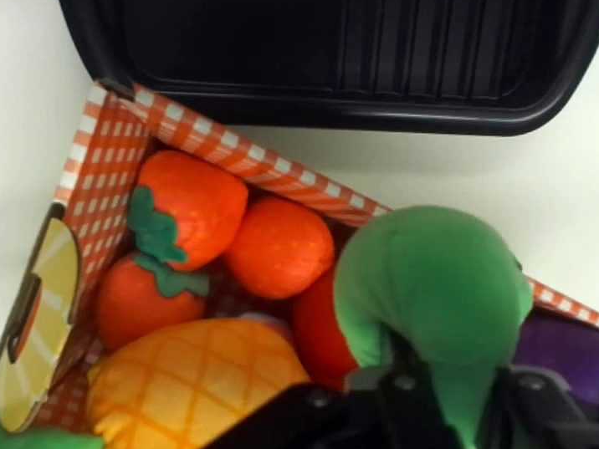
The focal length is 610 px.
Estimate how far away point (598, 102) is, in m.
0.339
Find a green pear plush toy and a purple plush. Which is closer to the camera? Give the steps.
Green pear plush toy: pixel (432, 286), depth ~ 15.1 cm
Purple plush: pixel (565, 346), depth ~ 25.0 cm
Comparison: 15.1 < 25.0
Closer to the camera: green pear plush toy
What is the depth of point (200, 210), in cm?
25.9
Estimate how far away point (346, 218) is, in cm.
27.9
